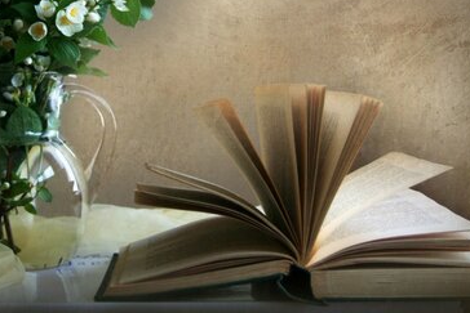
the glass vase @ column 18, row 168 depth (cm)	113.0
